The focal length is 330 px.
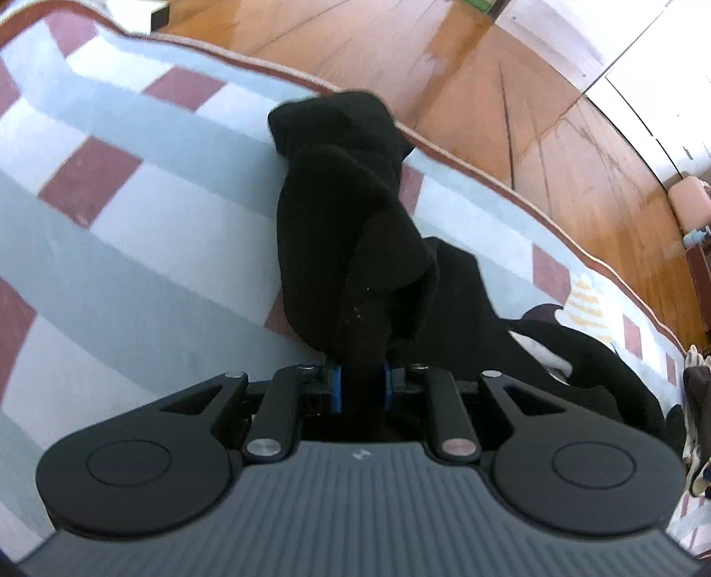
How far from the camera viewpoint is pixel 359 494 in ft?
0.17

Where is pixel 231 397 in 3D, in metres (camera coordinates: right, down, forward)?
(-0.036, 0.030, 0.081)

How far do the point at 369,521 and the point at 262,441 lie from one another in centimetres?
3.0

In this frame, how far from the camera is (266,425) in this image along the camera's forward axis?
2.74 inches

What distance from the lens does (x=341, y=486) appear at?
0.172ft

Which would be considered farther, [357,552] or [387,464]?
[387,464]

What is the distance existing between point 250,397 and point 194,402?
1.7cm

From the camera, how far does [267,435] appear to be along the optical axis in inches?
2.59

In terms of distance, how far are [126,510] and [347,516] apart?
0.133 feet

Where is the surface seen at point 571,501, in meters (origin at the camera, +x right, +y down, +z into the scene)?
(0.038, 0.039, 0.040)

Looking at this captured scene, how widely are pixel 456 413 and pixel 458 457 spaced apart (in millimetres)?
17

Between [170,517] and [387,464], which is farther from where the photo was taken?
[387,464]

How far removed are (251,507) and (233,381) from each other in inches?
1.98

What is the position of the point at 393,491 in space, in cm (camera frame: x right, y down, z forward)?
(0.6, 3.7, 5.1)

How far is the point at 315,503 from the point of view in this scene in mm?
48

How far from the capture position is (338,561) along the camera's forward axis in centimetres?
3.6

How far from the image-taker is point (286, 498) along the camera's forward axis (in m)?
0.05

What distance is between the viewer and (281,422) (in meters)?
0.07

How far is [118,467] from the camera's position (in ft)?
0.15
